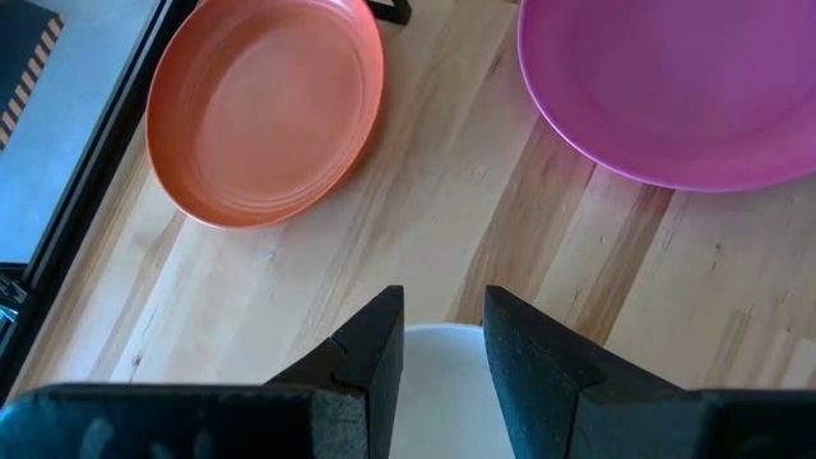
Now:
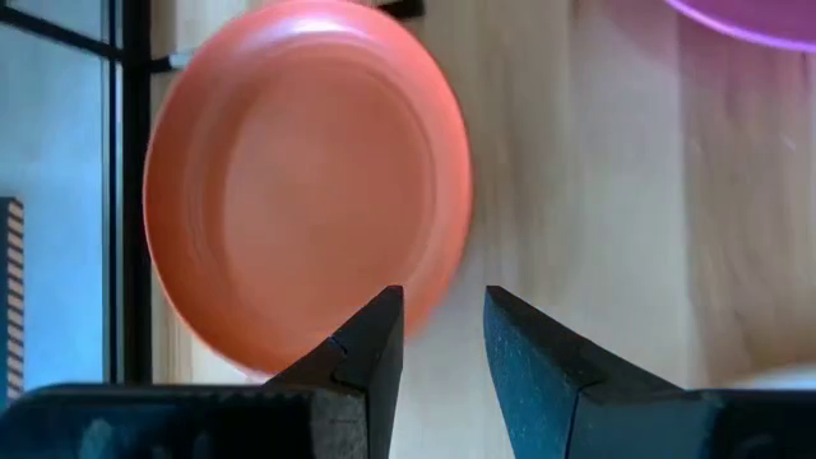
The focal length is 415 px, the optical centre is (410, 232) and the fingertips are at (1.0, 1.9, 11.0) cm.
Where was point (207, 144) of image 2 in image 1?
[217, 46]
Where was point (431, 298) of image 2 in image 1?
[302, 206]
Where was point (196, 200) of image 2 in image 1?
[193, 85]
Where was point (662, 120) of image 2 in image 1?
[505, 163]
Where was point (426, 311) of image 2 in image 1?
[293, 216]
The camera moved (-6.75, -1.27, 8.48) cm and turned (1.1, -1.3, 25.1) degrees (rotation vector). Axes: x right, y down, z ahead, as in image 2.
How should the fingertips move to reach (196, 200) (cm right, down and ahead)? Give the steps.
Match in image 1: (193, 85)
Lens distortion: small, but the parallax is too slight for a reliable depth
Estimated depth ≈ 25.2 cm
Right of the camera = (x − centre x) × depth / focal length = (196 − 410) × 25.2 / 415 = -13.0 cm
Down from the camera = (y − centre y) × depth / focal length = (200 − 232) × 25.2 / 415 = -1.9 cm
From the fingertips = (right, down, depth) − fingertips = (-13.0, -1.9, 25.2) − (1.0, 1.9, 11.0) = (-14.0, -3.8, 14.2) cm
Between the fingers? no
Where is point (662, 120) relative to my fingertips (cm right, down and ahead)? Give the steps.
Match in image 1: (505, 163)
Lens distortion: small
Corrected for the turn = (505, 163) rotated by (-1.1, 1.3, -25.1) degrees = (478, 135)
Shift in x = 478 − 662 = -184 px
Pixels from centre = 478 − 410 = 68 px
Depth = (focal length × move right − pixels from centre × move ahead) / shift = (415 × (-6.75) − 68 × 8.48) / (-184) = (-2801.25 − 576.64) / (-184) = -3377.89 / (-184) = 18.4 cm
Right of the camera ≈ 11.3 cm
Down from the camera ≈ -5.1 cm
From the fingertips = (right, down, depth) − fingertips = (11.3, -5.1, 18.4) − (1.0, 1.9, 11.0) = (10.3, -7.0, 7.4) cm
Between the fingers? no
